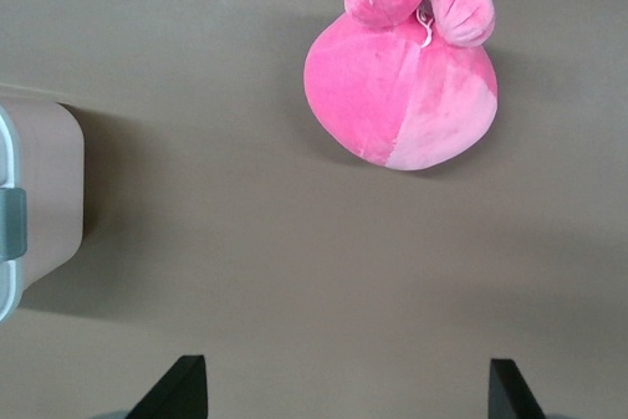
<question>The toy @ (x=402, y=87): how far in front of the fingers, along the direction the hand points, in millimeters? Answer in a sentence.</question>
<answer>Projected onto the approach axis, the distance from the fingertips to the toy @ (x=402, y=87) comes to 241 millimeters.</answer>
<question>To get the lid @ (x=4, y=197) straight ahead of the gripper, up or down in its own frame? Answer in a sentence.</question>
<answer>For pointing at the lid @ (x=4, y=197), the required vertical shift in the gripper's frame is up.</answer>
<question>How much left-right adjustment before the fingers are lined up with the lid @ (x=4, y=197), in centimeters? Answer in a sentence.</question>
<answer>The lateral shift required before the jaws line up with the lid @ (x=4, y=197) is 31.3 centimeters to the left.</answer>
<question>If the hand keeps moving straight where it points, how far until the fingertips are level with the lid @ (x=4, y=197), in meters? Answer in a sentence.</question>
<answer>Along the tool axis, the lid @ (x=4, y=197) sits beyond the tool tip by 0.253 meters.</answer>
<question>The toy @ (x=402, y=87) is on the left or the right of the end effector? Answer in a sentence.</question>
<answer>With respect to the fingers, the toy @ (x=402, y=87) is located on the right.</answer>
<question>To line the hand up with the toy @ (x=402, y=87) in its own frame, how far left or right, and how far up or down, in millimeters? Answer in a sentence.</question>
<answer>To center the toy @ (x=402, y=87) on the tool axis, the gripper moves 27 millimeters to the right and 120 millimeters up.</answer>
